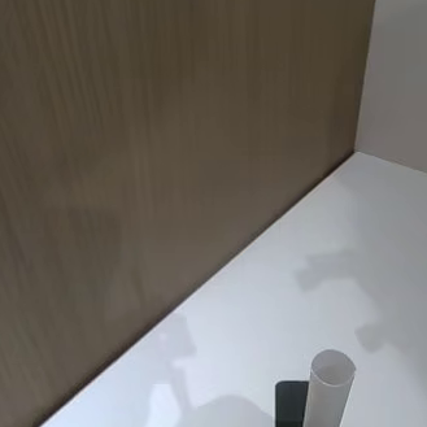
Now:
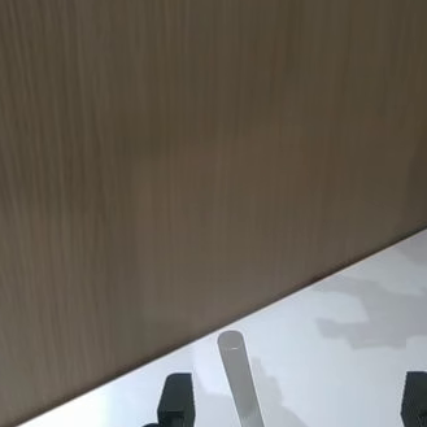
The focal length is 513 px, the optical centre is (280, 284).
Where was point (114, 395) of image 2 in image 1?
[77, 417]
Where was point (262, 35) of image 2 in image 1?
[161, 12]
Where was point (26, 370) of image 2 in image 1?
out of view
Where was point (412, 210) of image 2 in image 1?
[337, 141]
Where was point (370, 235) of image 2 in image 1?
[299, 178]
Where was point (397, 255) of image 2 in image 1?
[328, 192]
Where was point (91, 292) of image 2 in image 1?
[30, 332]
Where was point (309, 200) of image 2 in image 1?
[236, 166]
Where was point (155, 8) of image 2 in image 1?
[32, 18]
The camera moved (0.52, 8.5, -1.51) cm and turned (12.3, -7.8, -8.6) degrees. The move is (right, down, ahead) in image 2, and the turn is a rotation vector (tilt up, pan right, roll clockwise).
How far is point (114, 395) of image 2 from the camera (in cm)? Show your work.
In image 1: (77, 417)
Lens distortion: small
Corrected for the turn = (77, 417) rotated by (-12.3, 7.8, 8.6) degrees = (116, 505)
Disparity in y = 505 - 395 = 110 px
Pixels from centre = 505 - 284 = 221 px
Depth = (focal length * move down - pixels from centre * move ahead) / disparity = (513 * 8.5 - 221 * (-1.51)) / 110 = (4360.5 - (-333.71)) / 110 = 4694.21 / 110 = 42.7 cm
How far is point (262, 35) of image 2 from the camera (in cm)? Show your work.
In image 1: (161, 12)
Lens distortion: small
Corrected for the turn = (161, 12) rotated by (-12.3, 7.8, 8.6) degrees = (269, 135)
Disparity in y = 135 - 35 = 100 px
Pixels from centre = 135 - 284 = -149 px
Depth = (focal length * move down - pixels from centre * move ahead) / disparity = (513 * 8.5 - (-149) * (-1.51)) / 100 = (4360.5 - 224.99) / 100 = 4135.51 / 100 = 41.4 cm
